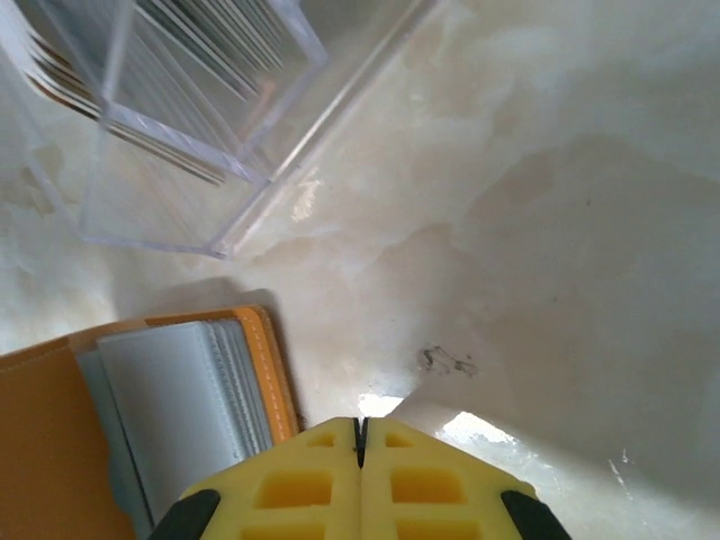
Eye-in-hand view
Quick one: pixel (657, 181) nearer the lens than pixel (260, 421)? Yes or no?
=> Yes
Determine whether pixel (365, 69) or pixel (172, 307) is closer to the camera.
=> Depth-wise, of pixel (365, 69) and pixel (172, 307), the nearer is pixel (365, 69).
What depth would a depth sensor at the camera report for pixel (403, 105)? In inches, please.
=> Pixel (403, 105) lies at roughly 3.7 inches from the camera.
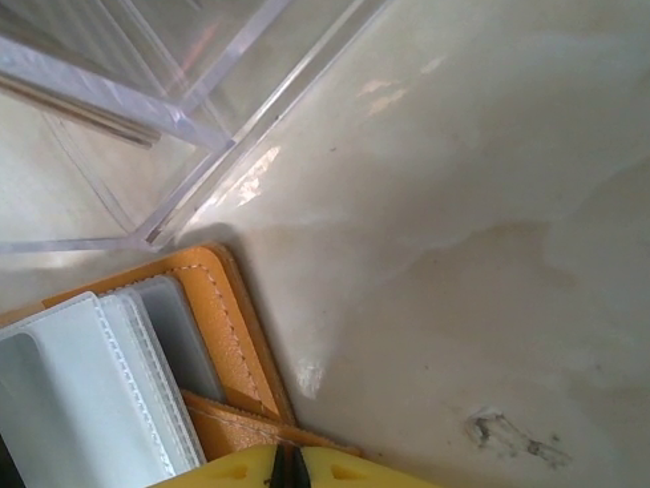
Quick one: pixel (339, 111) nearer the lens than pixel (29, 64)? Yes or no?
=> Yes
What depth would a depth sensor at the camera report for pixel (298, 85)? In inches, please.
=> Pixel (298, 85) lies at roughly 3.1 inches from the camera.
